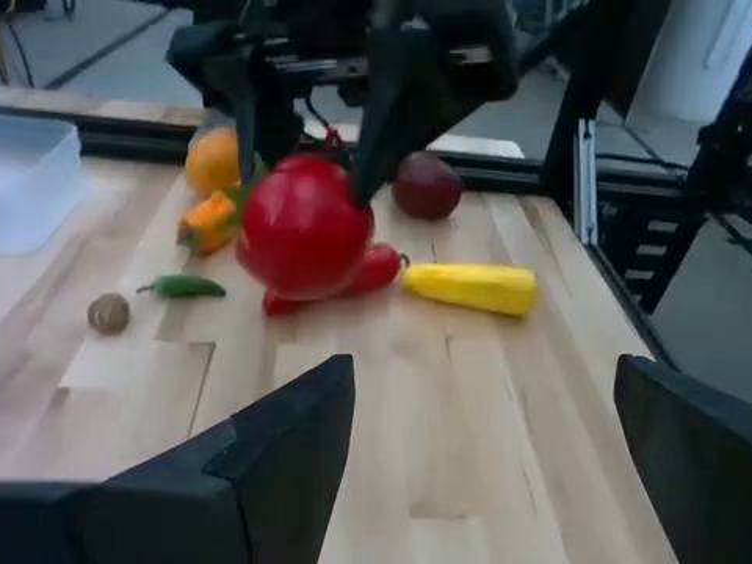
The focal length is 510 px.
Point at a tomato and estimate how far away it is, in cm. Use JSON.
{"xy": [306, 234], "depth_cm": 21.5}
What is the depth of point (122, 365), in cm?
34.2
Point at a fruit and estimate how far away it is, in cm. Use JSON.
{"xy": [428, 187], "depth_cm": 53.4}
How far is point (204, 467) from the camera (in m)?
0.061
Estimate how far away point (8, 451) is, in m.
0.283
